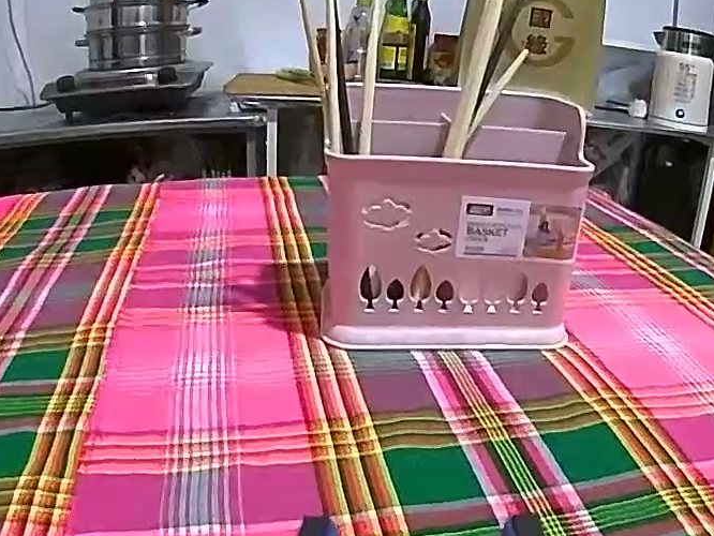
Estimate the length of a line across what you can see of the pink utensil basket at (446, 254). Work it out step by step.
Actual span: about 13.9 cm
Edges: (329, 214), (581, 223)
Span in the image = sqrt((581 - 329)^2 + (223 - 214)^2) = 252 px
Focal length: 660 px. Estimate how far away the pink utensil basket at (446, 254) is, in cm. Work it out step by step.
Depth = focal length * actual span / span in the image = 660 * 13.9 / 252 = 36.4 cm
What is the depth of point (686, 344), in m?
0.408
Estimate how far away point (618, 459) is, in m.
0.296
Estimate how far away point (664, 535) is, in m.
0.253
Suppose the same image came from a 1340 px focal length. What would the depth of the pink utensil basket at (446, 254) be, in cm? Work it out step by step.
Depth = focal length * actual span / span in the image = 1340 * 13.9 / 252 = 73.9 cm
